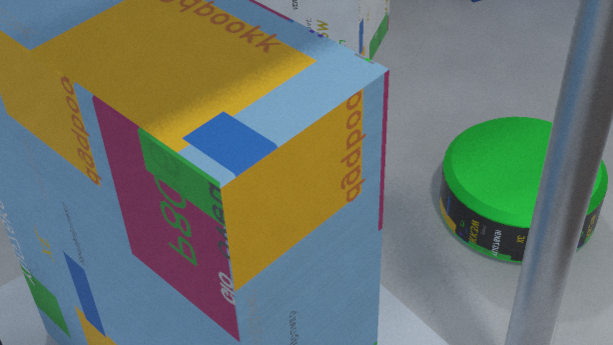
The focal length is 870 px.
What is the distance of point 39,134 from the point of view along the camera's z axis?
279 millimetres

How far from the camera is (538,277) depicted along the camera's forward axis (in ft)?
1.065

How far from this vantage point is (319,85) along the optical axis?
232mm

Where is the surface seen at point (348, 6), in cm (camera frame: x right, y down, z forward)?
(2.6, -10.1, 53.6)

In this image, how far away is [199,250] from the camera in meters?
0.235

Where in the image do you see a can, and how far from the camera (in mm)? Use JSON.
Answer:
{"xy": [501, 185], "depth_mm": 455}

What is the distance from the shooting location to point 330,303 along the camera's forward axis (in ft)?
0.914

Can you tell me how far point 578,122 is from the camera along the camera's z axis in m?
0.273

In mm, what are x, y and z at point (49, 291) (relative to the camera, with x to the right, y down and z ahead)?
(-114, 52, 381)

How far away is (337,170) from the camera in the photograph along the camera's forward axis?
242mm

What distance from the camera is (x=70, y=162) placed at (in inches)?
10.70
